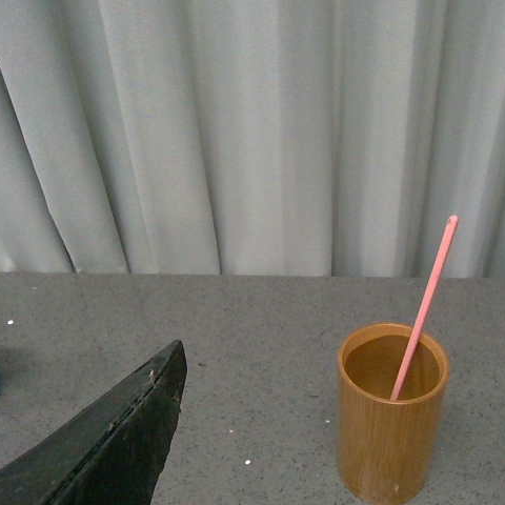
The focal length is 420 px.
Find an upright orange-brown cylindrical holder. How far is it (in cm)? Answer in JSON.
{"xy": [390, 443], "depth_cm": 29.6}
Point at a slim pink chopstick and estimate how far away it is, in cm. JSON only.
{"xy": [422, 307], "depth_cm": 30.3}
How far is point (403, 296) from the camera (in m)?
0.60
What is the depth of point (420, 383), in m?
0.33
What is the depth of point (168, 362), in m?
0.09
